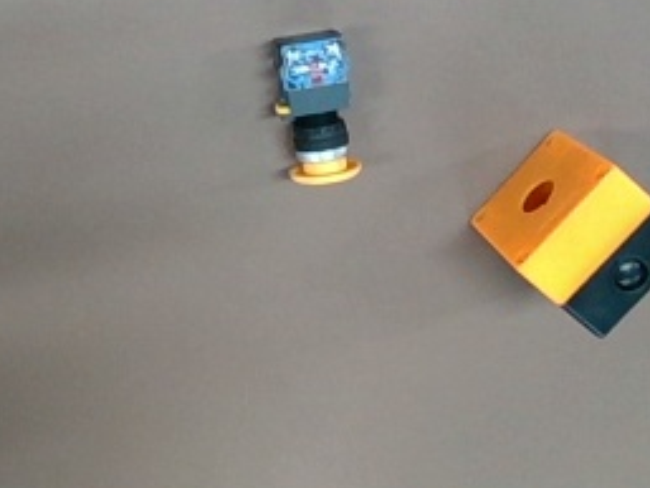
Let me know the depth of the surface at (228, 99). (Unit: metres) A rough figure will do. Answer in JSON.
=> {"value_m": 0.52}
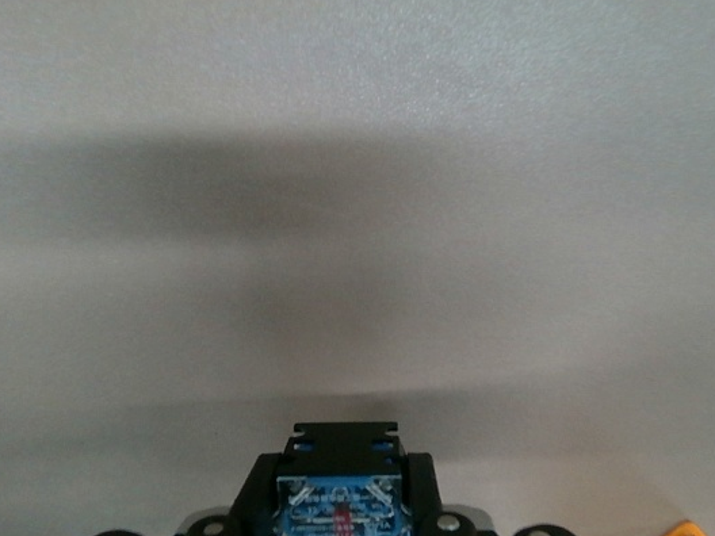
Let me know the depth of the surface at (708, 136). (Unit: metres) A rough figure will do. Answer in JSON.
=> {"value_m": 0.16}
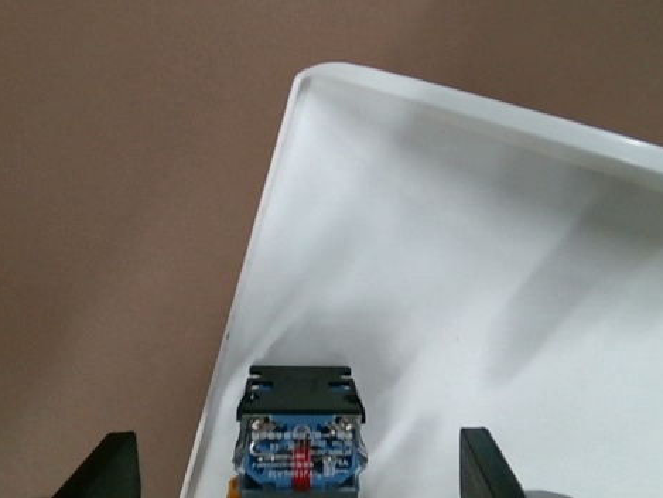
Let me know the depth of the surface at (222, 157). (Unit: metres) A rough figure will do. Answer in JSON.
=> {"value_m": 0.36}
